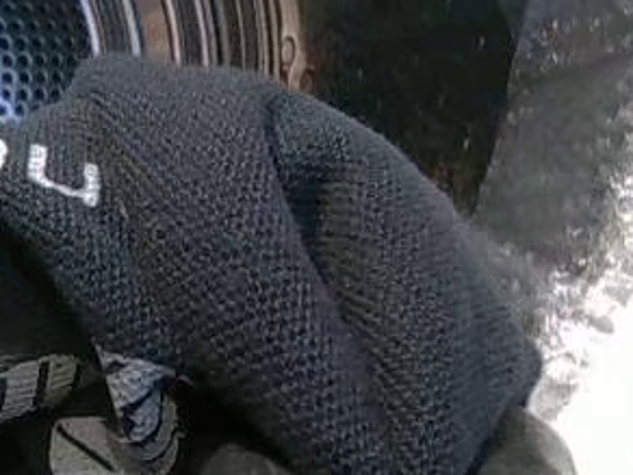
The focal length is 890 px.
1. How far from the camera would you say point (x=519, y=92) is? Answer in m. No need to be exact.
0.30 m
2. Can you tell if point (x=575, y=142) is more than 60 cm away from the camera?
no
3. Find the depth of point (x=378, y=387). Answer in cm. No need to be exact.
8 cm
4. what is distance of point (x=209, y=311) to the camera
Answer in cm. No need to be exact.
8 cm
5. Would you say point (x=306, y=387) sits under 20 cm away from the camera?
yes
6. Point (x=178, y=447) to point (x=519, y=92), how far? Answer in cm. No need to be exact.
24 cm
